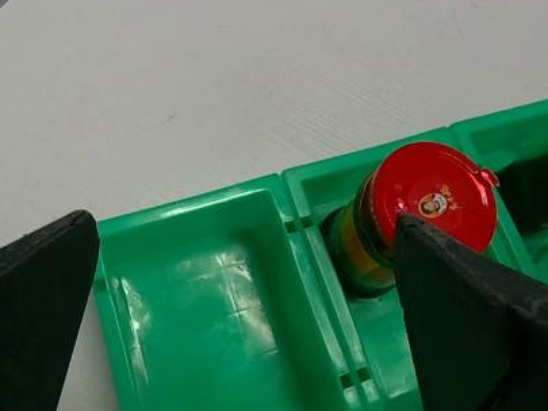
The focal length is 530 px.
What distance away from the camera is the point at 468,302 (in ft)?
0.314

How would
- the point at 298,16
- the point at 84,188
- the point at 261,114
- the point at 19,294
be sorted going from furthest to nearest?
1. the point at 298,16
2. the point at 261,114
3. the point at 84,188
4. the point at 19,294

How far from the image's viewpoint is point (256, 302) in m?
0.371

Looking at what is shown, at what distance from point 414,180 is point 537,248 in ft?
0.596

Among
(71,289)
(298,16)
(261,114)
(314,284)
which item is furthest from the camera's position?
(298,16)

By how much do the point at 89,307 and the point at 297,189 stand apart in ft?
0.526

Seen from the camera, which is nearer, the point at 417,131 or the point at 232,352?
the point at 232,352

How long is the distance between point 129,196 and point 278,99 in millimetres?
141

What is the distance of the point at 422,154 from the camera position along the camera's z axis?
27.3cm

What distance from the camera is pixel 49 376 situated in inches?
4.70

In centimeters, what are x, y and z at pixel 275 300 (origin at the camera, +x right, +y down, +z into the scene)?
(0.1, 6.3, 36.3)

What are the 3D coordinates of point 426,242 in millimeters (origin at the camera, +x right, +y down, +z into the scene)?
(34, 8, 120)

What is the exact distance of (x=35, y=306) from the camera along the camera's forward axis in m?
0.110

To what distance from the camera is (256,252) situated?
0.375m

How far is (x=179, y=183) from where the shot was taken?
0.391m

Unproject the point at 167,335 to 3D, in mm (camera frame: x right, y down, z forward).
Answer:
(-71, 86, 355)

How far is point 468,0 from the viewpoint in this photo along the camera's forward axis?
1.603 ft

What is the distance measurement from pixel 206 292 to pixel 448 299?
0.909ft

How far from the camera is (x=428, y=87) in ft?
1.483

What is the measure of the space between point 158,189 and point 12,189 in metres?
0.102

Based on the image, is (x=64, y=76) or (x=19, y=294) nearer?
(x=19, y=294)

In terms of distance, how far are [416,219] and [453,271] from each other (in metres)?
0.037

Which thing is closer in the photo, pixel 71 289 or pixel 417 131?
pixel 71 289
